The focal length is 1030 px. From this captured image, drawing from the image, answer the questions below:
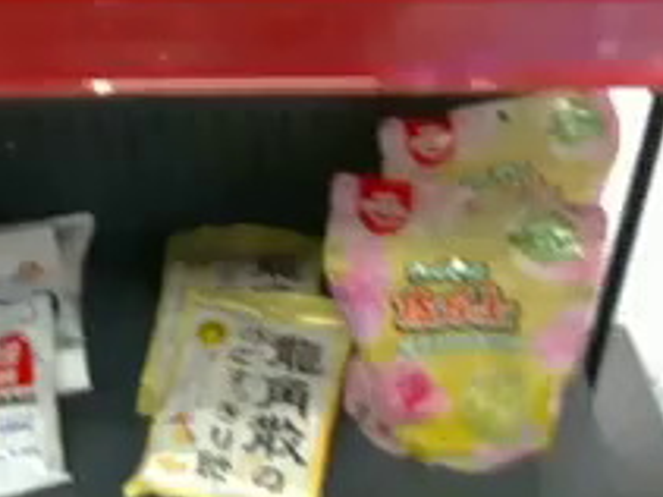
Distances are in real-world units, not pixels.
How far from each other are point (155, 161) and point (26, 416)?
0.243m

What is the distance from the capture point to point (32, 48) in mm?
387

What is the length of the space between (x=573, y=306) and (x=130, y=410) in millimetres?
328

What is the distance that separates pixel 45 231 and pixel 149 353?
12.9cm

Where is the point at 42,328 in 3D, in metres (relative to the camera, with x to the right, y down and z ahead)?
(-0.214, 0.060, 0.761)

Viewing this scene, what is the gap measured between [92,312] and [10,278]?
0.073 meters

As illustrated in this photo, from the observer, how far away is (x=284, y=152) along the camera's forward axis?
2.822 feet

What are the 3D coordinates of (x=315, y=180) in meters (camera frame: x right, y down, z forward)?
(-0.013, -0.056, 0.878)

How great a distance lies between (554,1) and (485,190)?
28.0 cm

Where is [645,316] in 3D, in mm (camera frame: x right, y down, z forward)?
(482, 105, 1608)

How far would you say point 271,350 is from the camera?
778mm

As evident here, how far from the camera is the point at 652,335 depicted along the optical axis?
5.201ft

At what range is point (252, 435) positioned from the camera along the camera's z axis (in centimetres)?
72.4

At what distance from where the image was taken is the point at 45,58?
15.30 inches

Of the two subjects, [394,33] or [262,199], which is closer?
[394,33]

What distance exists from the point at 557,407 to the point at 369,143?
259 mm

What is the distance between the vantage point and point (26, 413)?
28.67 inches

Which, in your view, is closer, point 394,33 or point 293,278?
point 394,33

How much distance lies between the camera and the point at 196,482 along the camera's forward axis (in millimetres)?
700

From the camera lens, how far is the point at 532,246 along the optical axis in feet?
2.119
